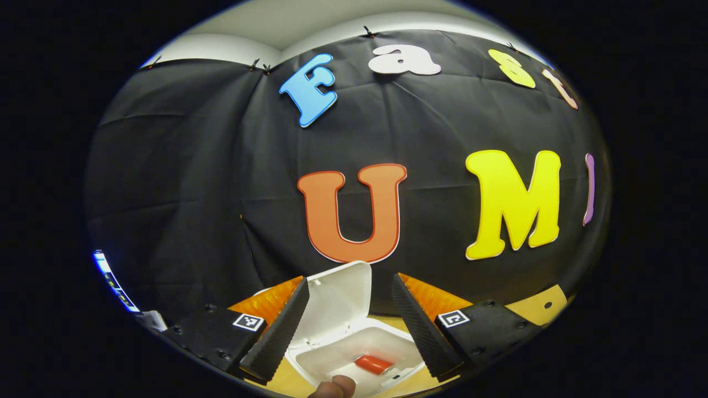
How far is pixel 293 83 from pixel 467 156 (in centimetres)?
67.9

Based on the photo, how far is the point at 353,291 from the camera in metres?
0.231

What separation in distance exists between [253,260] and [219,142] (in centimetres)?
53.2

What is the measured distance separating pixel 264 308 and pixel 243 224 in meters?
0.601

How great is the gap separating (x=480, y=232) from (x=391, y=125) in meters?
0.369

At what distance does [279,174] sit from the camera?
1.728 feet

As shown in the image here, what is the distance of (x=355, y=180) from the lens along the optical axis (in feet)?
1.438

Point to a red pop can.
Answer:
(373,365)

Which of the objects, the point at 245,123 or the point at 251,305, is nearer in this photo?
the point at 251,305

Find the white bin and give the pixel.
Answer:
(354, 354)

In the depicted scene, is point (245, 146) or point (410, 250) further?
point (245, 146)

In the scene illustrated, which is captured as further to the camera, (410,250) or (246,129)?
(246,129)

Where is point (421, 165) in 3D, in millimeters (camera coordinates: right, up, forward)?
(159, 102, 378)

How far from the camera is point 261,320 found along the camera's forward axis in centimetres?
6.3

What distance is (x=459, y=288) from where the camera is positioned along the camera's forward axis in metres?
0.353

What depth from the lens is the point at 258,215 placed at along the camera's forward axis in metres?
0.543

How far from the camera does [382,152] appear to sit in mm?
413

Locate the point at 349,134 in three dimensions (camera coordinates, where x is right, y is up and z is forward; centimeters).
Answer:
(-1.0, 21.2, 44.5)

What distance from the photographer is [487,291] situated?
0.324 meters
